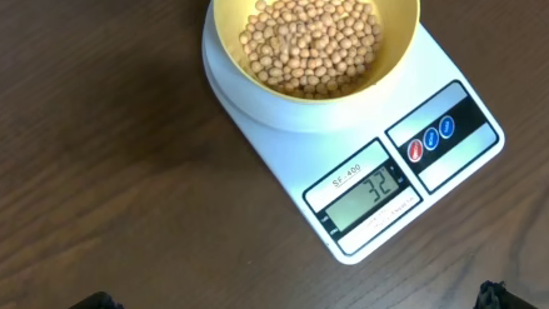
Q: Depth reading at the bowl at pixel [229, 1] (mm)? A rough figure will do.
A: roughly 248 millimeters
Q: Report the depth value at the scale at pixel [445, 164]. (Unit: mm) A rough figure will do.
A: roughly 281 millimeters
Q: So how far away from us is the spot at [139, 232] in this picture (mm)? A rough figure will do.
A: roughly 300 millimeters
